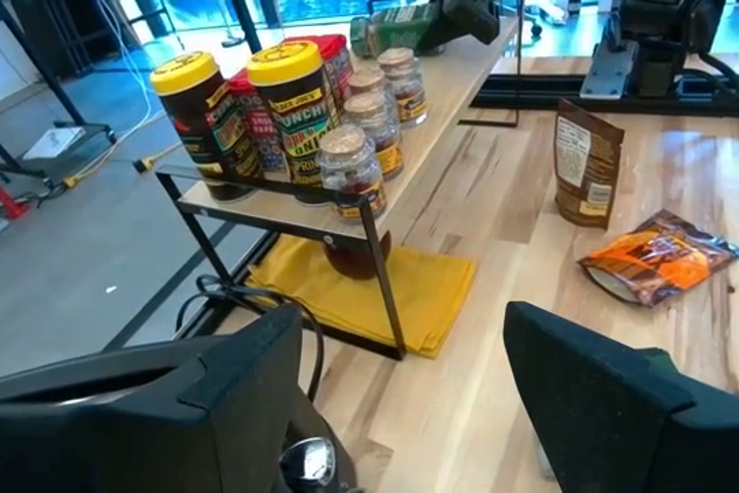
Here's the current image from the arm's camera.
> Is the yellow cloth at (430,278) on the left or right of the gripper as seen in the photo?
Right.
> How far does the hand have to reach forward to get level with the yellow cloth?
About 0.316 metres.
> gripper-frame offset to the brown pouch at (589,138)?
0.204 metres right; 0.015 metres up; 0.318 metres forward.
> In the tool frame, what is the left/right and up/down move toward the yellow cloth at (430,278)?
0.065 metres right; 0.124 metres down.
